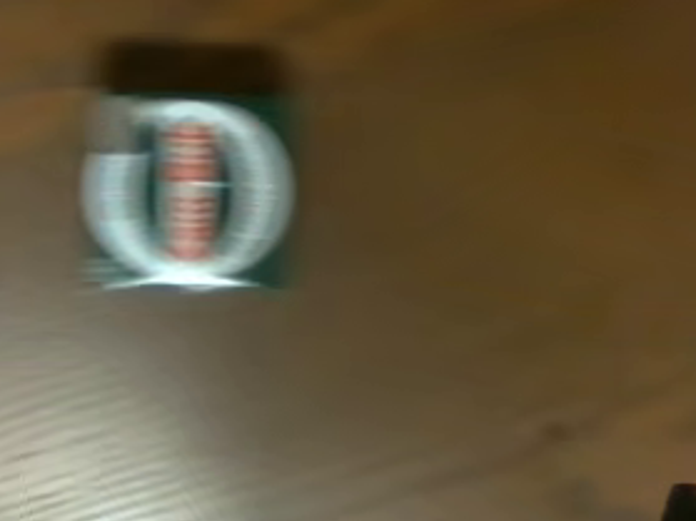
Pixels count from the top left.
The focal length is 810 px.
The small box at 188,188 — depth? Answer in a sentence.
The distance from the camera to the small box at 188,188 is 24.3 centimetres.
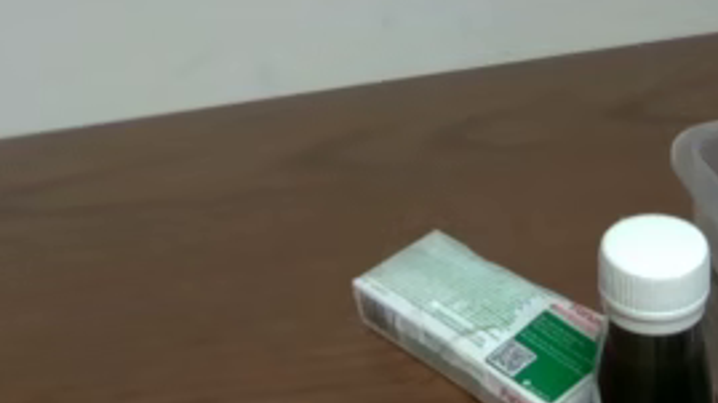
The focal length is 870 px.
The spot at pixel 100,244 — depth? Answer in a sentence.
The distance from the camera to the spot at pixel 100,244 is 49.9 centimetres.
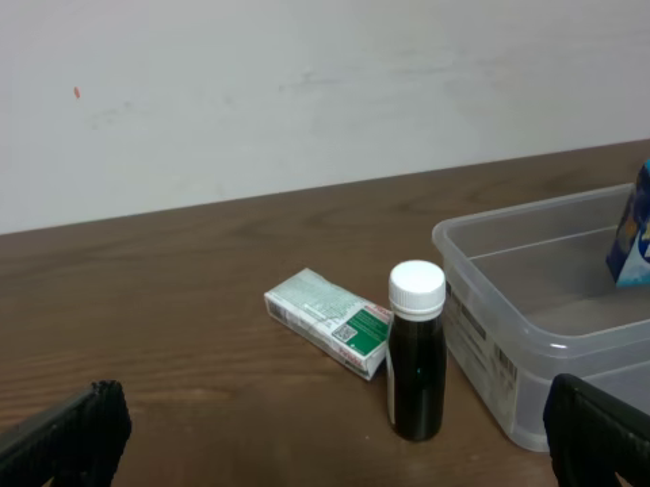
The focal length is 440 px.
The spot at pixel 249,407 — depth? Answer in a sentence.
The distance from the camera to the spot at pixel 249,407 is 30.6 centimetres.
